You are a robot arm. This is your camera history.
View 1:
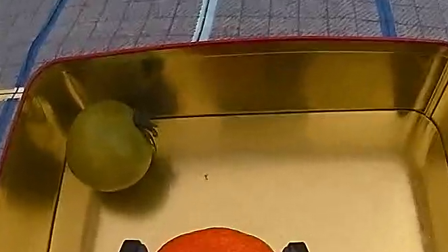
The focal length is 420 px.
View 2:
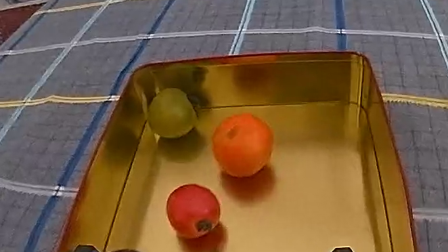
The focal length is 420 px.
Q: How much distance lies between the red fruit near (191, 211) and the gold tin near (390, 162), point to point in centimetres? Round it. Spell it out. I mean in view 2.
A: Twelve centimetres
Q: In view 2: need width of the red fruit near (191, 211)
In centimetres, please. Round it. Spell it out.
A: Three centimetres
